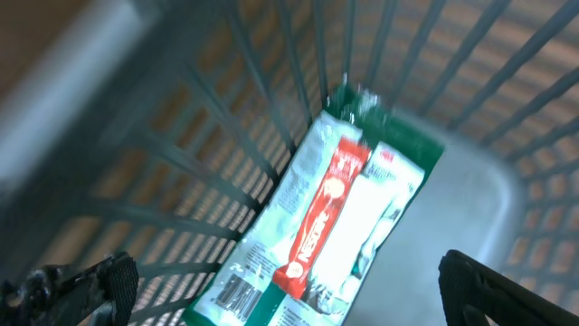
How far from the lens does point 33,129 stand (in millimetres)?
91

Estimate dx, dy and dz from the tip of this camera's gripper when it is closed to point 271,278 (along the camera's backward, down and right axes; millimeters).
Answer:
(-193, 79, -17)

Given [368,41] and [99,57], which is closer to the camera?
[99,57]

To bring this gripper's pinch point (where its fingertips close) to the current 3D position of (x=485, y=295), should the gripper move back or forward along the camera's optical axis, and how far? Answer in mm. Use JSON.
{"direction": "back", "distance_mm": 25}

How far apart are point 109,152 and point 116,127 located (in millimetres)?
12

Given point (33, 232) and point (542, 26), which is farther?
point (542, 26)

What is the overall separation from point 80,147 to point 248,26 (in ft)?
0.31

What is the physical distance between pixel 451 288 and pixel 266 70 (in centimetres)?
15.4

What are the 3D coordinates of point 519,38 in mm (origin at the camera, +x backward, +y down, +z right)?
(-196, -85, 155)

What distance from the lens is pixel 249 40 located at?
0.514 ft

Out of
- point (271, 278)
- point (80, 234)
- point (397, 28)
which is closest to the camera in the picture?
point (80, 234)

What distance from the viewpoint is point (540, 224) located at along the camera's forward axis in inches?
10.08

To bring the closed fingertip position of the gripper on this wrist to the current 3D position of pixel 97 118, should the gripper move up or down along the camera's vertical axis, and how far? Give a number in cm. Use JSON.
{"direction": "up", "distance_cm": 5.0}

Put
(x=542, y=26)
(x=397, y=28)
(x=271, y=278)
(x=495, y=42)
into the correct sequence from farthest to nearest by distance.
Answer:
(x=271, y=278) > (x=397, y=28) > (x=495, y=42) > (x=542, y=26)

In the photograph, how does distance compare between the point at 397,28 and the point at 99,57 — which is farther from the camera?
the point at 397,28

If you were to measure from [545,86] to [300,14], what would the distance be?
188mm

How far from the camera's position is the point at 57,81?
9.2 cm

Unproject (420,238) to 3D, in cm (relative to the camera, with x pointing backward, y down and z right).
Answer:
(-30.1, 7.6, 13.3)

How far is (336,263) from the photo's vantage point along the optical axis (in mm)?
278

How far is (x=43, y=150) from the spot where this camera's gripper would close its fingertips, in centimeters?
8.9

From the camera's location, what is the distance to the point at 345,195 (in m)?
0.28

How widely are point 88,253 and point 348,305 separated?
0.752ft

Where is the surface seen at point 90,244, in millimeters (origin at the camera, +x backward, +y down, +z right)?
(-133, 37, -92)

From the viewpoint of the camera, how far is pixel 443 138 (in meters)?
0.32

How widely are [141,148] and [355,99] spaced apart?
243 mm

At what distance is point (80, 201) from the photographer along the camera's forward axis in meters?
0.12

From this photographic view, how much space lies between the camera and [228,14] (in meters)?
0.13
